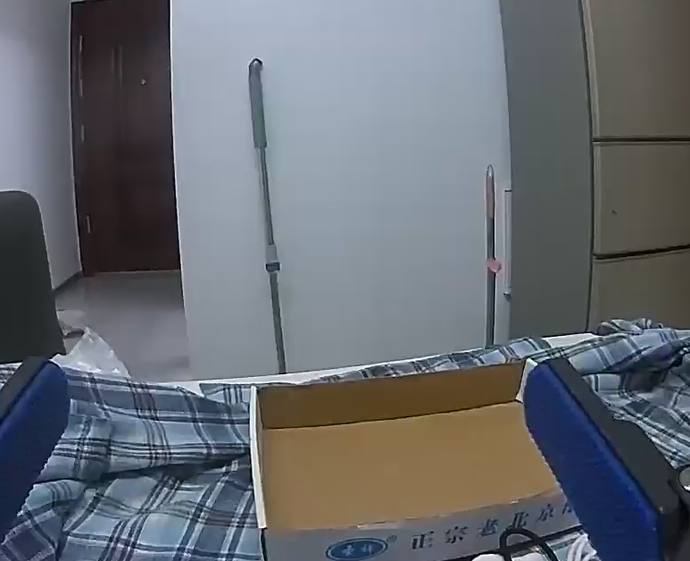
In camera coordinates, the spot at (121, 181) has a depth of 3.865 meters.
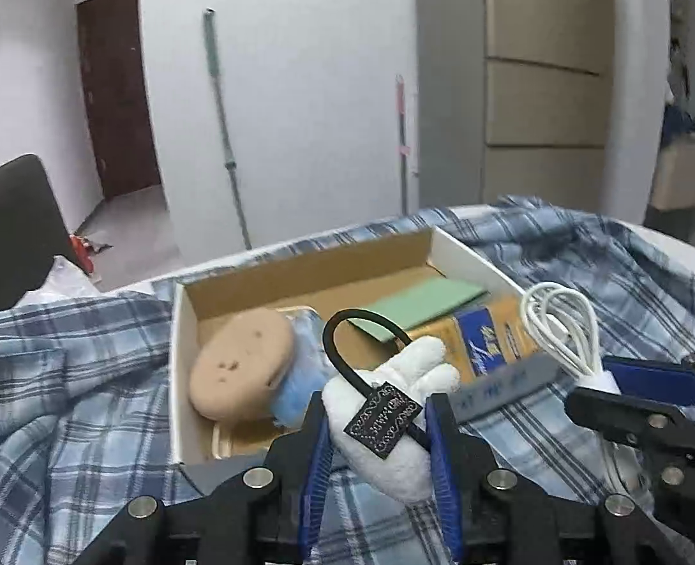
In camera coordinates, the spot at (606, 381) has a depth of 0.142 meters.
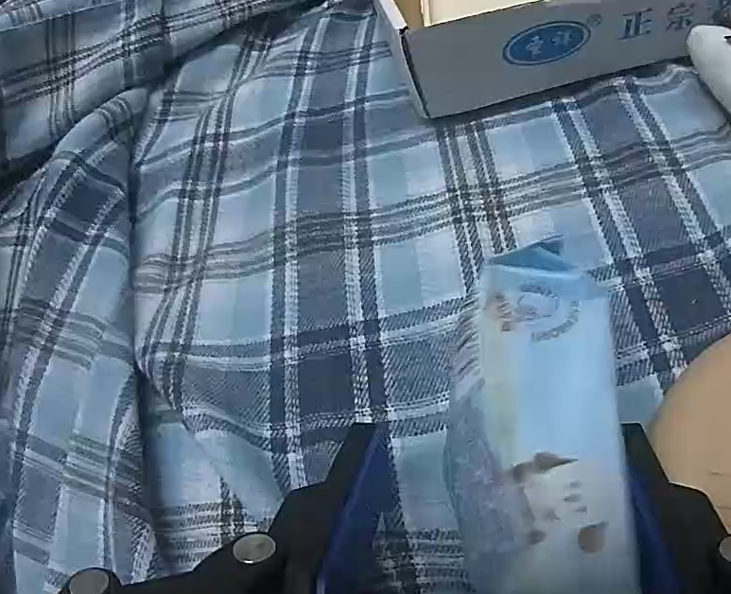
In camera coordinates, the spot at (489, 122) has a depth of 0.199 meters.
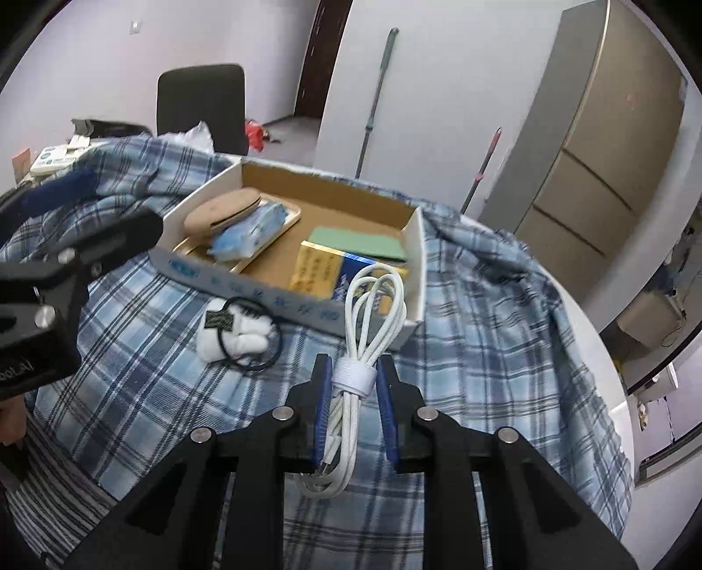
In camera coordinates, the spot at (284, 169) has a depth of 0.308 meters.
